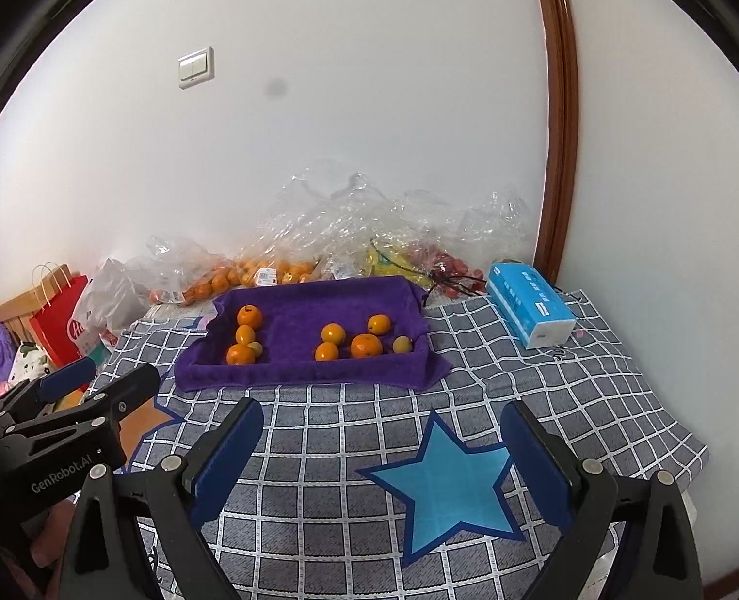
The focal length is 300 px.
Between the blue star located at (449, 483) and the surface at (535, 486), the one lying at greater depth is the blue star located at (449, 483).
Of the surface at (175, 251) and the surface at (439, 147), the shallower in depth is the surface at (175, 251).
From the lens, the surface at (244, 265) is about 60.5 cm away.
